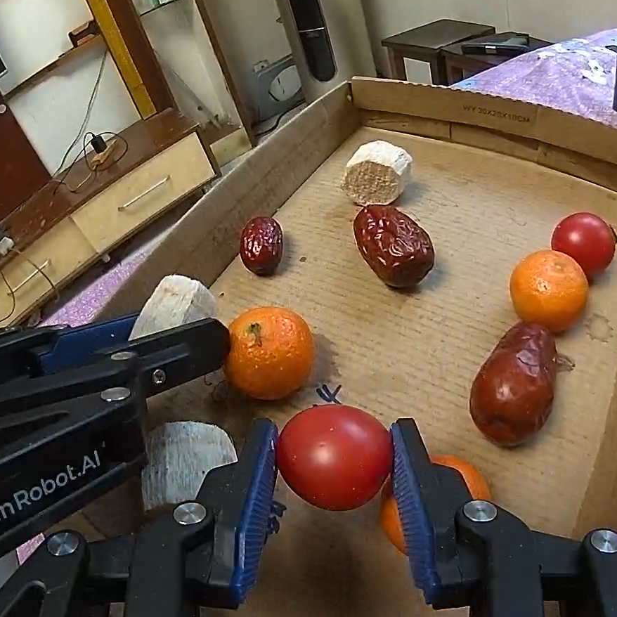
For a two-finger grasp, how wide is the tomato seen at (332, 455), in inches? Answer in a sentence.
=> A gripper closing on the tomato seen at (332, 455) needs an opening of about 1.2 inches.
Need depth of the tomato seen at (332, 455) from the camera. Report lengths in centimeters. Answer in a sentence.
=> In this image, the depth of the tomato seen at (332, 455) is roughly 10.5 centimeters.
